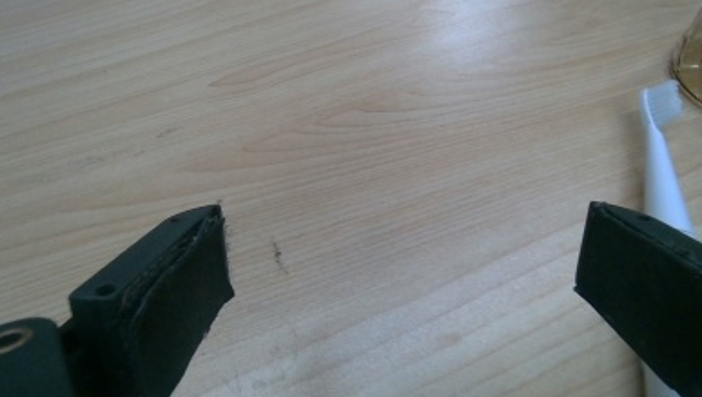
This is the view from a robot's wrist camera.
1. The spot at pixel (184, 89) is less than 55 cm from camera, true? Write 1 for yes and 0 for no.
1
2. Can you tell if the spot at pixel (82, 31) is closer to the camera than the spot at pixel (312, 202)? Write 1 for yes and 0 for no.
0
3. Estimate the camera's range to the spot at pixel (519, 336).
Roughly 14.9 cm from the viewpoint.
4. How far into the scene is the spot at pixel (536, 167), counting from the camera?
Roughly 18.6 cm.
5. Determine whether the spot at pixel (399, 396) or the spot at pixel (429, 158) is closer to the camera.
The spot at pixel (399, 396), I think.
